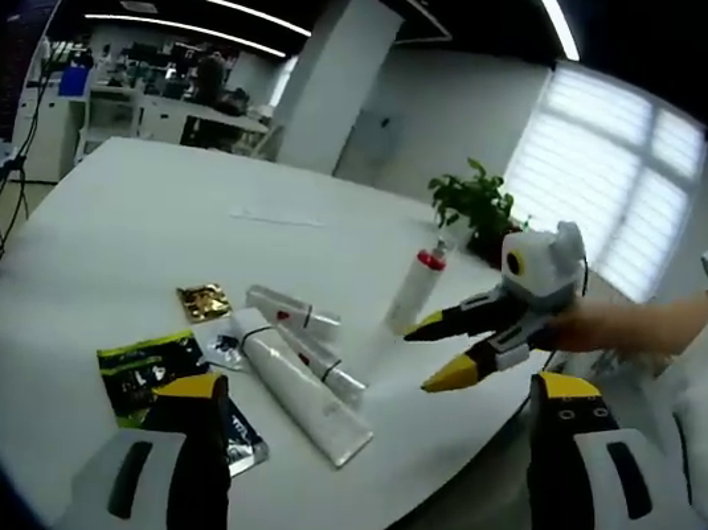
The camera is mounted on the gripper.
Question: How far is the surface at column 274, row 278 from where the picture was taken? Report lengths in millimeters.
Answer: It's 431 millimeters away.

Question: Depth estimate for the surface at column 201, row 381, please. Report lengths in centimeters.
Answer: 9.5 centimeters or so.

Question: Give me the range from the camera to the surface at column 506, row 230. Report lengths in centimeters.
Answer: About 104.7 centimeters from the camera.

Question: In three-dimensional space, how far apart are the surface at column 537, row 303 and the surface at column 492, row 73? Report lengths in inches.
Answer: Around 129.1 inches, point to point.

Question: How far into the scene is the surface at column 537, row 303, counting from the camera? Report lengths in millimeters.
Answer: Around 220 millimeters.

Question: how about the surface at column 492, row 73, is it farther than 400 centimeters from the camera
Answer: No.

